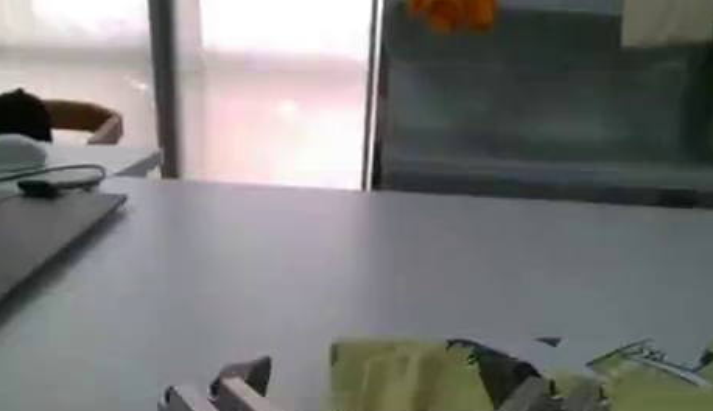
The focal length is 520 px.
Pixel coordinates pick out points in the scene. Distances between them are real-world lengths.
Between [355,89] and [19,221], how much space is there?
4.498 ft

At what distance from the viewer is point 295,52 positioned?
5.589ft

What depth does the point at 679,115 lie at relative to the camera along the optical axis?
153.1 centimetres

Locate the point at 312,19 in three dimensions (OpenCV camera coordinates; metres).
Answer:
(-0.142, -0.587, 1.670)

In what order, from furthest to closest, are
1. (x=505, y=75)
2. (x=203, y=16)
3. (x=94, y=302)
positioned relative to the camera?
(x=203, y=16) > (x=505, y=75) > (x=94, y=302)

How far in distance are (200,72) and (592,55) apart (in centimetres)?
121.7

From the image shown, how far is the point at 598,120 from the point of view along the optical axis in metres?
1.538

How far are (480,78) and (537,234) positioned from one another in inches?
41.92

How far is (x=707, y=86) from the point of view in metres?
1.487

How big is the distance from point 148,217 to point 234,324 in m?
0.237

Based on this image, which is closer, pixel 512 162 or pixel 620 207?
pixel 620 207

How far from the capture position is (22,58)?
69.38 inches

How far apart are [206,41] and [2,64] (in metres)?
0.732

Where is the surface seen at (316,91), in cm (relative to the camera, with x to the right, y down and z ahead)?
(-13.3, -37.6, 173.2)

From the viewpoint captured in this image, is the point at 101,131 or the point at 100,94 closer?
the point at 101,131

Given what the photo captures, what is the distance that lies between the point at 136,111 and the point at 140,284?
1609mm

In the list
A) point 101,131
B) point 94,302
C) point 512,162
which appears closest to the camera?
point 94,302

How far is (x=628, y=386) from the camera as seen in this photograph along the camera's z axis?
0.272 metres

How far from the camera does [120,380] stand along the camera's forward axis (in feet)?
0.835

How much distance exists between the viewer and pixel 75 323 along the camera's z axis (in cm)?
30.7

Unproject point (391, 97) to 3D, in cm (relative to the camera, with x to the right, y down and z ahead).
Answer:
(10.0, -31.1, 151.7)

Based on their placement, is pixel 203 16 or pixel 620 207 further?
pixel 203 16

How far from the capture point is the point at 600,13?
111.6 cm
